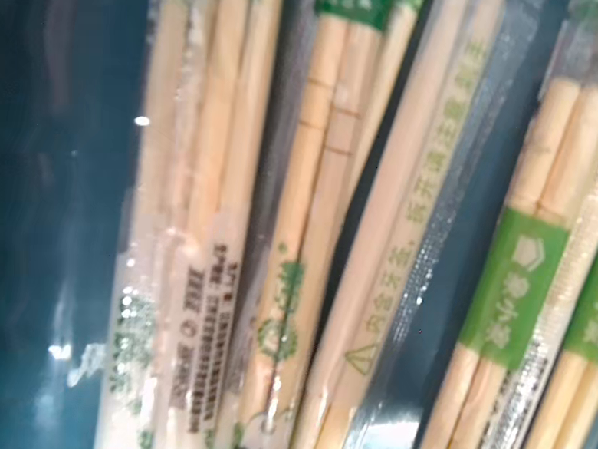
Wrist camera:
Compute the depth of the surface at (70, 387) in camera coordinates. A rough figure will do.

114 mm.

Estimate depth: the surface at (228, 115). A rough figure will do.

92 mm.

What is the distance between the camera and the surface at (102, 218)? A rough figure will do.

105 mm.

